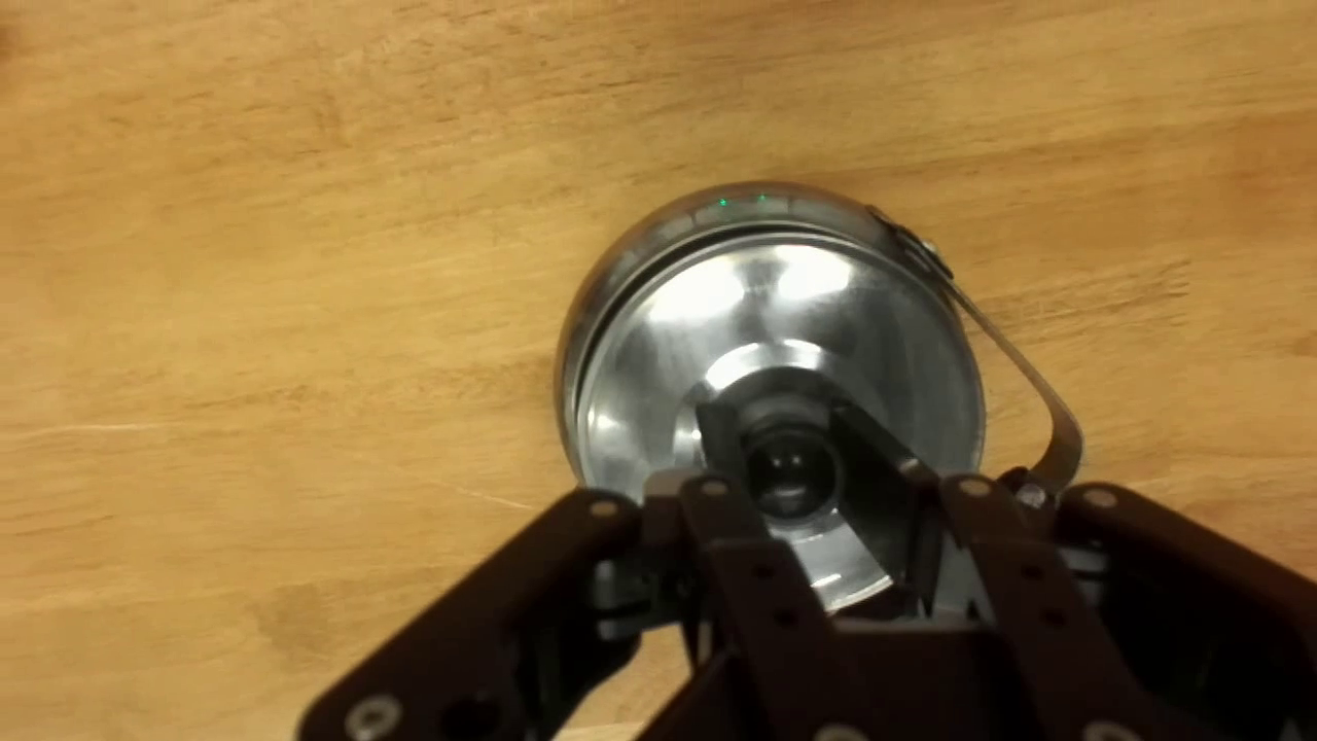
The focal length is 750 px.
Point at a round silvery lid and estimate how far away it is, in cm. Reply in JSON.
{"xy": [756, 310], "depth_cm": 16.9}
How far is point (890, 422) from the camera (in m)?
0.17
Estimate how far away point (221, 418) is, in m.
0.28
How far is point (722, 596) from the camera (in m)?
0.09
